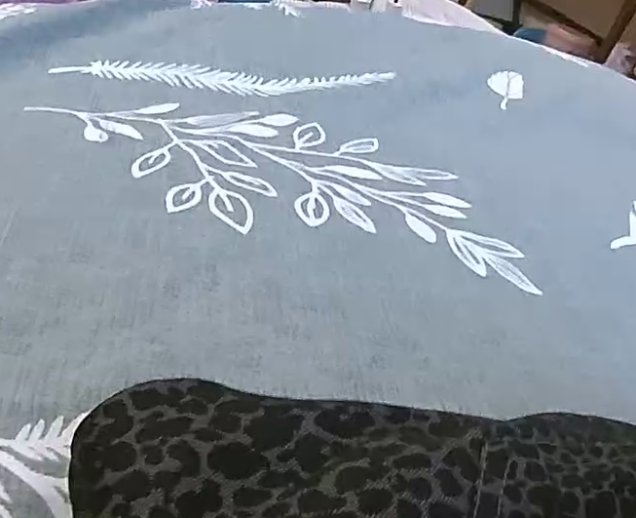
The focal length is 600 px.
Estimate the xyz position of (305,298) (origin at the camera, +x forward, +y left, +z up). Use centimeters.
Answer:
(29.3, 0.6, -1.9)

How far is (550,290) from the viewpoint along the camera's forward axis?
35.3 centimetres

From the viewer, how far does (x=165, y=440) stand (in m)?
0.166

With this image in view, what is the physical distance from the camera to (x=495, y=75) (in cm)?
62.1

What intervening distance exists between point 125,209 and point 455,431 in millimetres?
220

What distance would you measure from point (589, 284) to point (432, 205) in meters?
0.116

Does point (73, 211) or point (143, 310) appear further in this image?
point (73, 211)

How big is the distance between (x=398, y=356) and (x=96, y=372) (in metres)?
0.135

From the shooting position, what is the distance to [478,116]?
1.778 feet

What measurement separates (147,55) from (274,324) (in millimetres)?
330

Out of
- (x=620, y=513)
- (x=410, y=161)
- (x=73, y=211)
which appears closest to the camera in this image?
(x=620, y=513)

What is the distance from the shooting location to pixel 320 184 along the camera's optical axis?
385 mm

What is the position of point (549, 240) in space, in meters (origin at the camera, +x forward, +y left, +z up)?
(0.402, -0.162, 0.019)

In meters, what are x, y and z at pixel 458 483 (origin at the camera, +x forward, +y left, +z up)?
(0.156, -0.040, -0.060)

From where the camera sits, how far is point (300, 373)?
253 mm

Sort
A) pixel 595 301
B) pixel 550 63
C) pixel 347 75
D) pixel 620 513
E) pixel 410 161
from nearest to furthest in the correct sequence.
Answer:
1. pixel 620 513
2. pixel 595 301
3. pixel 410 161
4. pixel 347 75
5. pixel 550 63

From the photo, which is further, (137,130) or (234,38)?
(234,38)

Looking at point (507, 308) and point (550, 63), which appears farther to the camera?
point (550, 63)

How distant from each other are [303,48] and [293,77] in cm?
6.1

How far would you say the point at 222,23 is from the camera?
0.557 meters

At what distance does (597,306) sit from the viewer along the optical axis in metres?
0.353

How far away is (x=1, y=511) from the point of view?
6.51 inches

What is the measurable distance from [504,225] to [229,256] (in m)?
0.198
